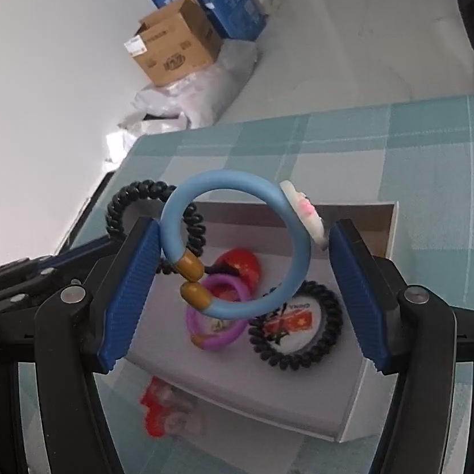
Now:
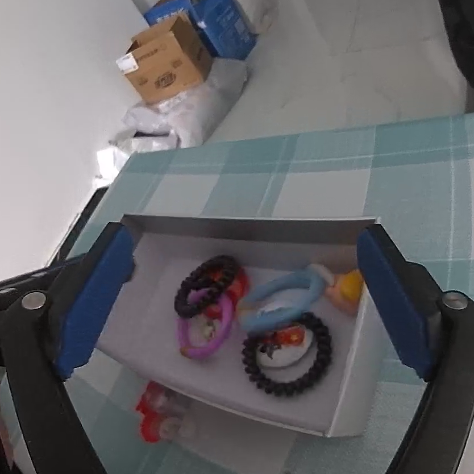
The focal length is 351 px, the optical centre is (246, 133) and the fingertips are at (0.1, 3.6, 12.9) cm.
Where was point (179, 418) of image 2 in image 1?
[185, 412]
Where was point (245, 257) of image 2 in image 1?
[257, 243]
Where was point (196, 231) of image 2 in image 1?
[206, 216]
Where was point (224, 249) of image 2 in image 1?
[236, 235]
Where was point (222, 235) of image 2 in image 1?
[232, 220]
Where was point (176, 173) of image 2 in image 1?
[184, 155]
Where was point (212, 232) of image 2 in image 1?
[222, 217]
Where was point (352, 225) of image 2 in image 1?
[368, 211]
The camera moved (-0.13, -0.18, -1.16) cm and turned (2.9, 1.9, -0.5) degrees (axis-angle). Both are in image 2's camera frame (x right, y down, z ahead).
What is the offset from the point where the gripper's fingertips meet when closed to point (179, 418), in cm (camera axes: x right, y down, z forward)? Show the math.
Match in image 1: (185, 412)
Lens distortion: too large to triangulate
Depth ≈ 15.8 cm
Right of the camera ≈ -4.1 cm
Down from the camera ≈ 17.3 cm
Offset = (right, down, depth) - fingertips = (-4.1, 17.3, 15.8) - (0.1, 3.6, 12.9) = (-4.2, 13.7, 2.9) cm
Between the fingers? no
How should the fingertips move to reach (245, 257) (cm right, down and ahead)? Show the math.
Match in image 1: (257, 243)
Lens distortion: small
With the camera's turn undone = (257, 243) rotated by (-2.9, -1.9, 0.5) degrees = (244, 263)
Shift in y = 263 - 257 = 6 px, too small to triangulate
Depth ≈ 21.5 cm
Right of the camera ≈ -0.1 cm
Down from the camera ≈ 7.9 cm
Offset = (right, down, depth) - fingertips = (-0.1, 7.9, 21.5) - (0.1, 3.6, 12.9) = (-0.2, 4.3, 8.6) cm
Between the fingers? no
